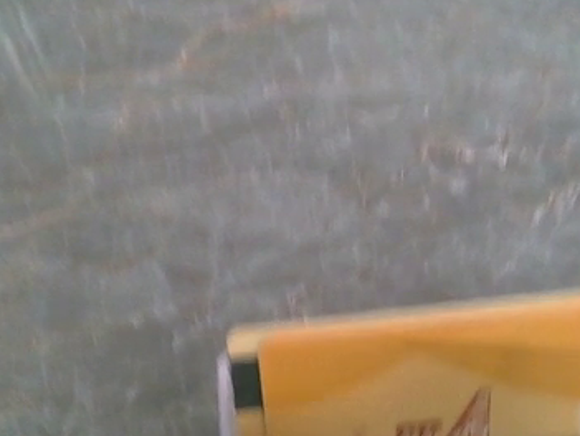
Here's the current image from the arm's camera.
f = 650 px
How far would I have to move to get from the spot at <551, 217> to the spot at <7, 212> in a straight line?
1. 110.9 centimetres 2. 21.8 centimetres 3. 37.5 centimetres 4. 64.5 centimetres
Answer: 2
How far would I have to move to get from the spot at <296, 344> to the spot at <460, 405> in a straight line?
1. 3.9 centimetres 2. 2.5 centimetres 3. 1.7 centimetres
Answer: 1
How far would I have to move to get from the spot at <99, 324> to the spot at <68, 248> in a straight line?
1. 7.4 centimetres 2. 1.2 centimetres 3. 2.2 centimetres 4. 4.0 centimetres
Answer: 4
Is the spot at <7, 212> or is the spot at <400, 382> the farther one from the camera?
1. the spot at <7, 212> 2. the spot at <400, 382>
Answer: 1
